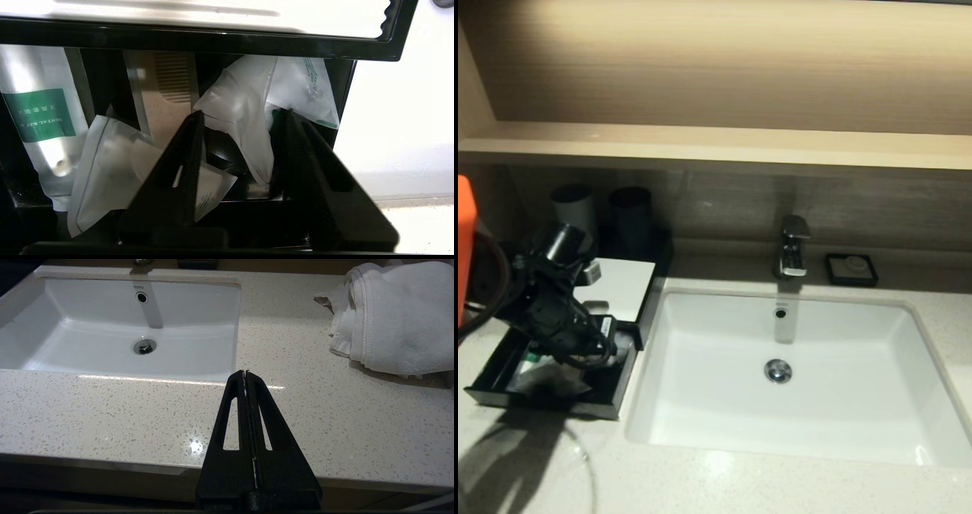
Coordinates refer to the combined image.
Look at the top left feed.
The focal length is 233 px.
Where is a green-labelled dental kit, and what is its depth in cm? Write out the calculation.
Location: (43, 116)
Opposite edges: (18, 131), (84, 112)
Size in the image = √((84 - 18)² + (131 - 112)²) = 69 px
True size ≈ 3.6 cm
Depth = focal length × true size / size in the image = 233 × 3.6 / 69 = 12.2 cm
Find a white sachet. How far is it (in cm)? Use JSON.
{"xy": [237, 120], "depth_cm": 13.7}
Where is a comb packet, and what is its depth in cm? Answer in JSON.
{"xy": [166, 92], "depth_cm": 13.5}
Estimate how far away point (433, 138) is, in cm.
21.5
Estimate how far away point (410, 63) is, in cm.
18.9
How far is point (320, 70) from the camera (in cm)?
12.6
